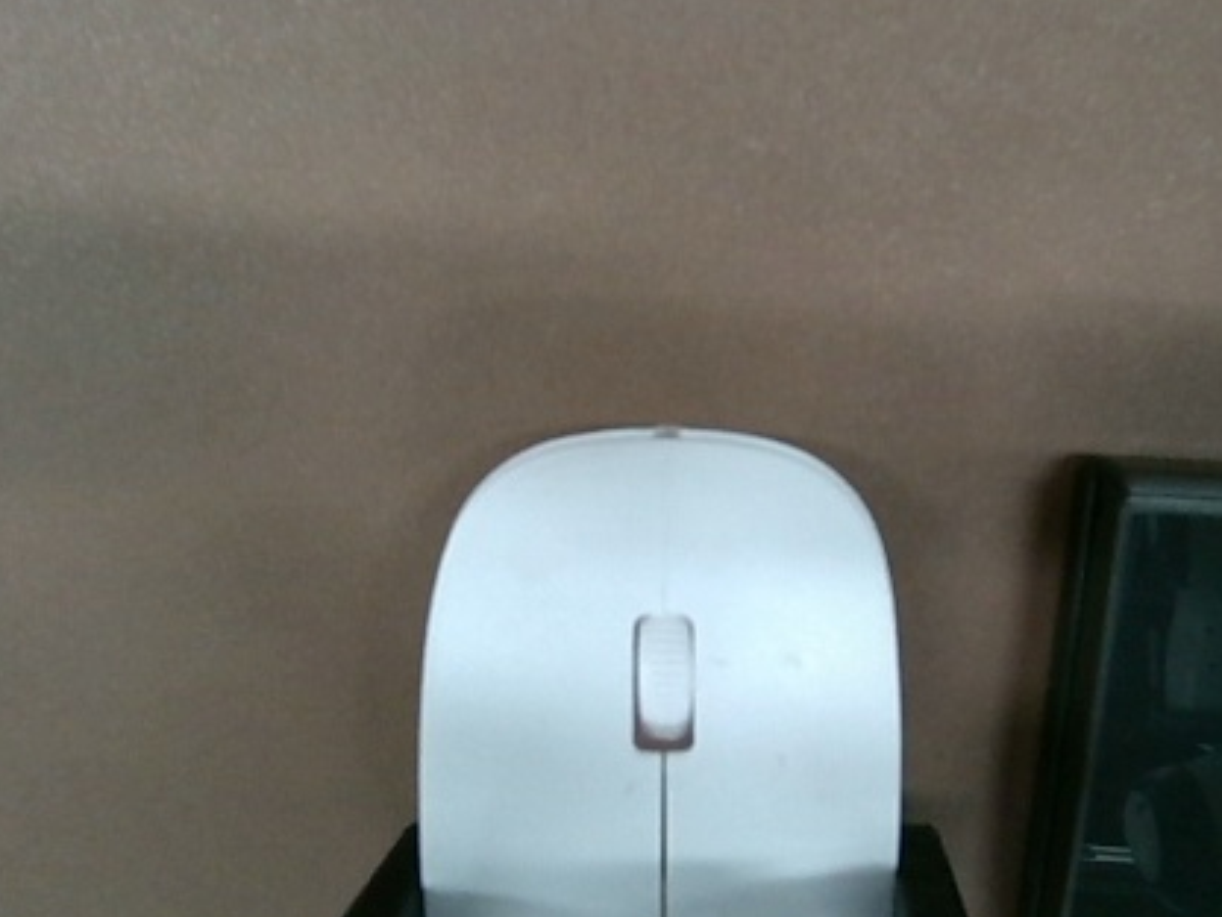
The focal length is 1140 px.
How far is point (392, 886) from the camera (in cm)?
14.2
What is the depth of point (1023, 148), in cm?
13.7
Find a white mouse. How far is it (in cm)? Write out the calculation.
Location: (662, 698)
Edge pixels: (421, 809), (897, 809)
Apparent size = 897 - 421 = 476 px
Actual size ~ 5.7 cm
Depth = focal length * actual size / apparent size = 1140 * 5.7 / 476 = 13.7 cm
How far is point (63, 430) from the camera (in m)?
0.139
